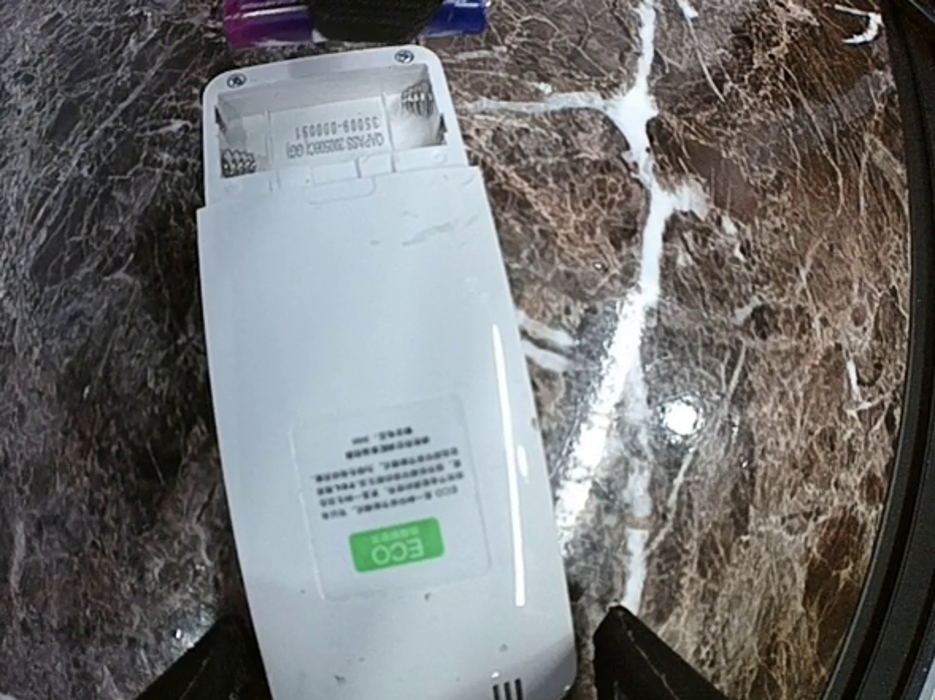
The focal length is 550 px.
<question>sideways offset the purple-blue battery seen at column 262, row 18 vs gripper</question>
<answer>Left 2.6 cm.</answer>
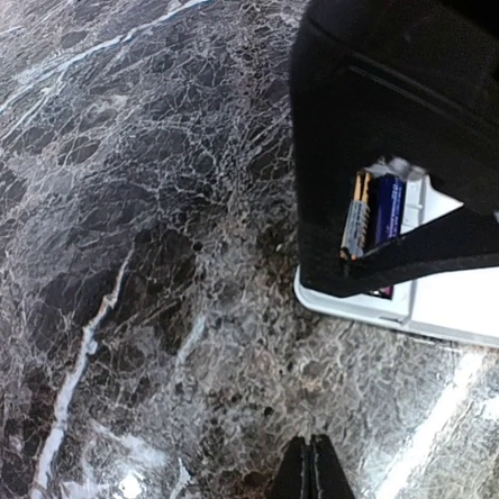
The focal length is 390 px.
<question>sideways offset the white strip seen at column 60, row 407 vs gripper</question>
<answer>Left 8.4 cm.</answer>
